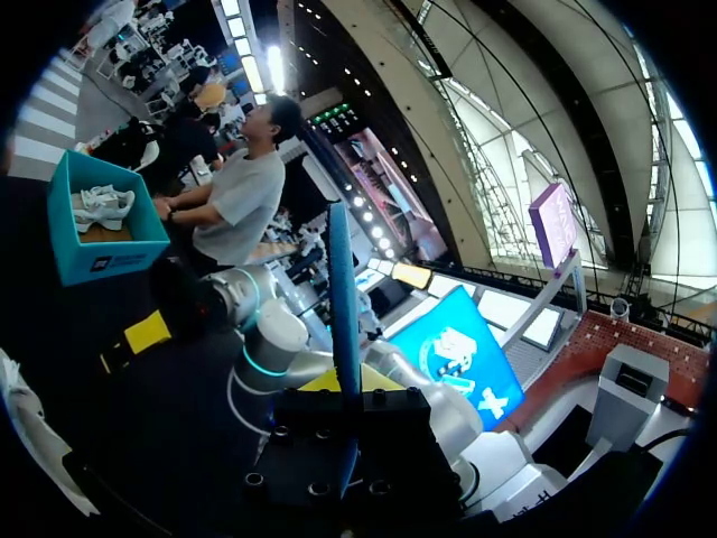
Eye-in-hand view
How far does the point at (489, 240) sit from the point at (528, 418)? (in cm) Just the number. 543.5
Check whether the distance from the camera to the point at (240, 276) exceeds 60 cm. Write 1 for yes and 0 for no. 0
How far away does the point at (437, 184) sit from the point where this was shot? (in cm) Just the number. 565.6
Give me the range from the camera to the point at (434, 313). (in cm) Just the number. 131.3
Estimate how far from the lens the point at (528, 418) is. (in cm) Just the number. 140.6
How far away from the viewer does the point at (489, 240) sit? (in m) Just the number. 5.855
